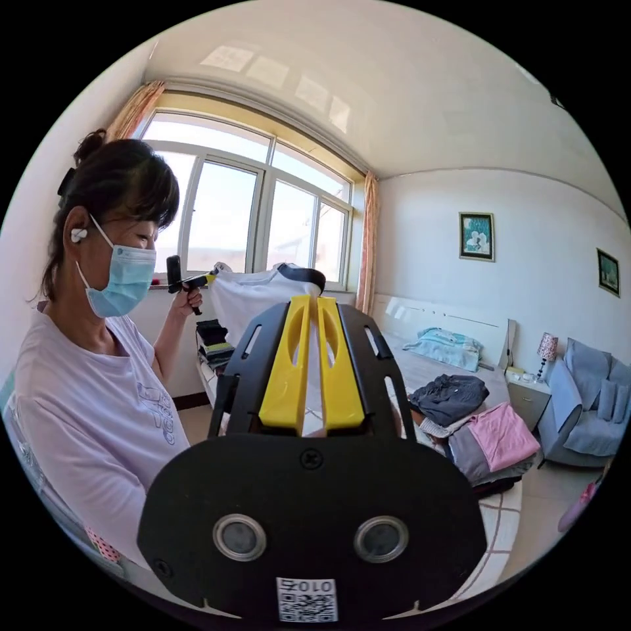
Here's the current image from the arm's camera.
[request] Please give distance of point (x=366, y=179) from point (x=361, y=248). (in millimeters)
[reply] roughly 1014 millimeters
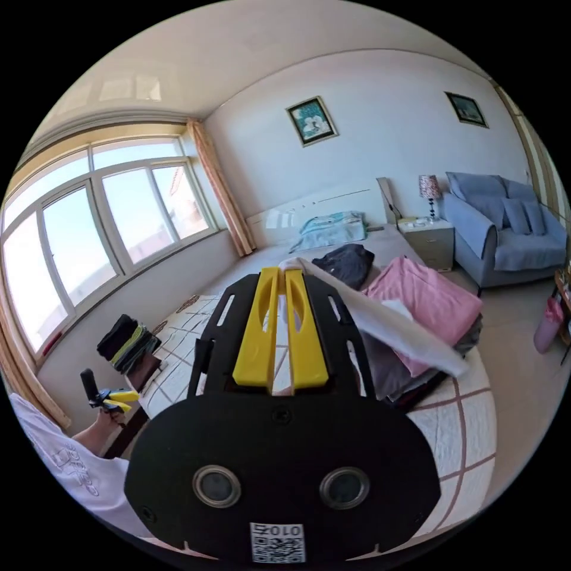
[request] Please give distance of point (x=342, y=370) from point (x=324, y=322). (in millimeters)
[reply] roughly 25 millimeters
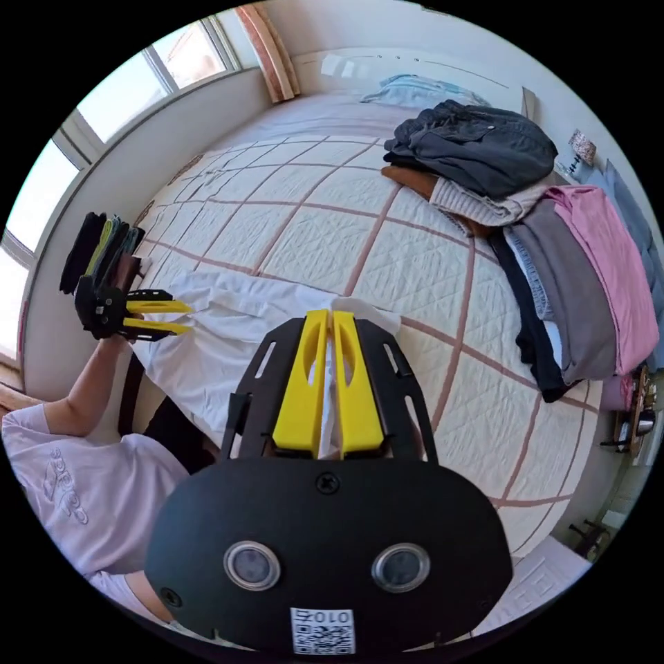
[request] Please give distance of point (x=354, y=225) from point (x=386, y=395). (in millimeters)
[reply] roughly 329 millimeters
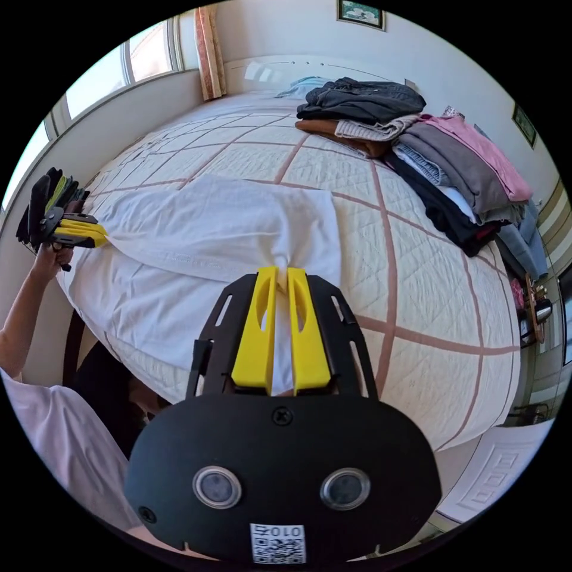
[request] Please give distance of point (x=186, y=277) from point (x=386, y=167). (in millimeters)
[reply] roughly 455 millimeters
